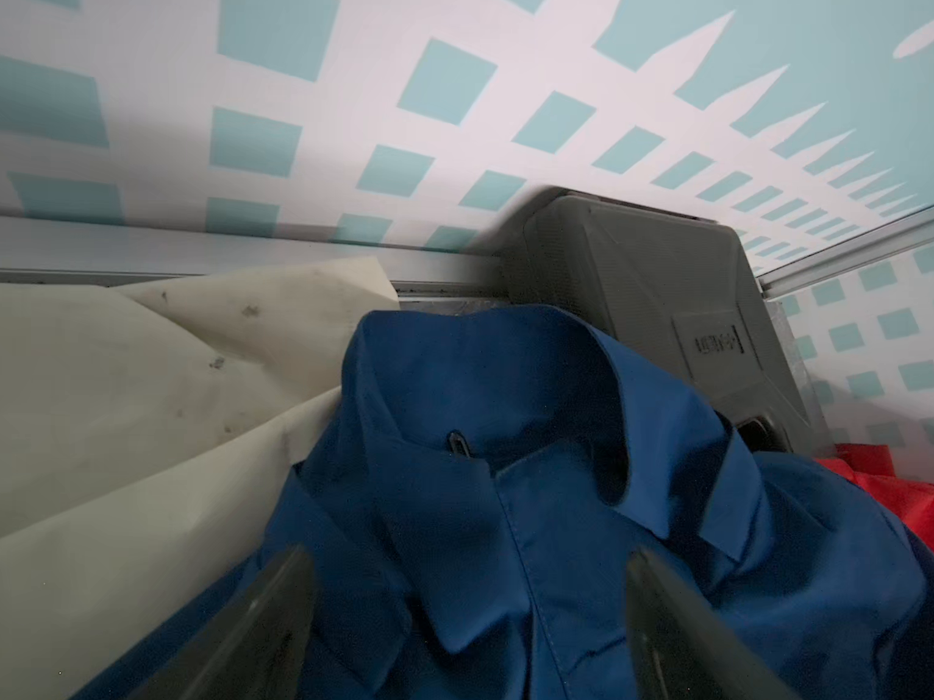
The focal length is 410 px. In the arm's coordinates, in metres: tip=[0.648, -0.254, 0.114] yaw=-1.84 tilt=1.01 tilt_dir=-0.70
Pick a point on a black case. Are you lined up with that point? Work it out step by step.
Black case: at (667, 314)
Going straight down, the gripper lands at: (361, 557)
Error right in the picture ≈ 0.164 m
Error up in the picture ≈ 0.120 m
Picture right, in the arm's axes = (cos(yaw), sin(yaw)) = (cos(-1.84), sin(-1.84)) = (-0.266, -0.964)
Picture up, in the arm's axes = (-sin(yaw), cos(yaw)) = (0.964, -0.266)
Move = error right · picture right + error up · picture up = 0.164 · (-0.266, -0.964) + 0.120 · (0.964, -0.266) = (0.072, -0.190) m
Goal = tip + move = (0.648, -0.254) + (0.072, -0.190) = (0.720, -0.444) m
Length of the move = √(0.072² + (-0.190)²) = 0.203 m
Lined up (within 0.02 m)? 0.203 ≥ 0.02, so no
